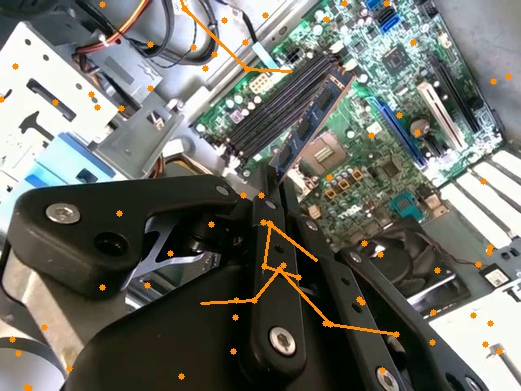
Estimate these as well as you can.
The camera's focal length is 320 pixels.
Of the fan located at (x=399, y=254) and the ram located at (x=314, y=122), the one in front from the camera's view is the ram.
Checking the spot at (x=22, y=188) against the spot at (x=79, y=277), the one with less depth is the spot at (x=79, y=277).
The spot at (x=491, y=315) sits 25.8 centimeters from the camera.
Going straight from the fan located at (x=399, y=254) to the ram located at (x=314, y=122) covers 22.6 centimeters.
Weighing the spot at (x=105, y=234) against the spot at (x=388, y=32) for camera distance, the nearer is the spot at (x=105, y=234).
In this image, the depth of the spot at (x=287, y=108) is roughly 32.7 centimeters.
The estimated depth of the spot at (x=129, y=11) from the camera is 29.2 centimeters.
